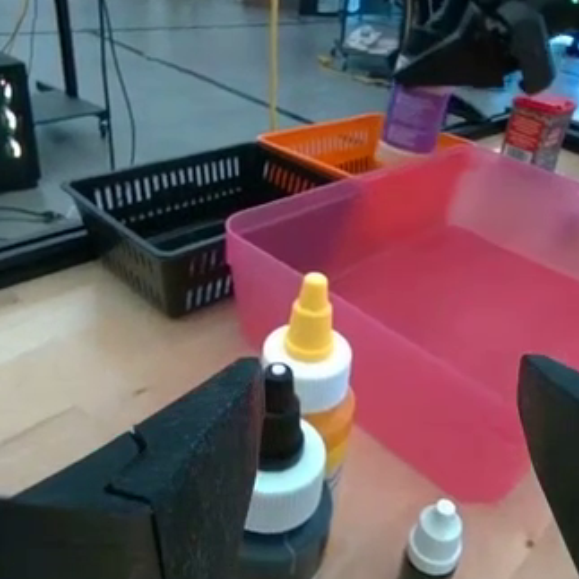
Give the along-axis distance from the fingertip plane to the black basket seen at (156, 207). ~295 millimetres
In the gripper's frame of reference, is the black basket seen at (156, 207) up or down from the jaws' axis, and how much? down: 37 millimetres
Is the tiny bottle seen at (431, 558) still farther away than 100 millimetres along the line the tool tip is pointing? no
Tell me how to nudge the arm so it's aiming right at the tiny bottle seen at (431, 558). right: 22 millimetres and down: 101 millimetres
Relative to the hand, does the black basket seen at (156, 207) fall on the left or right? left
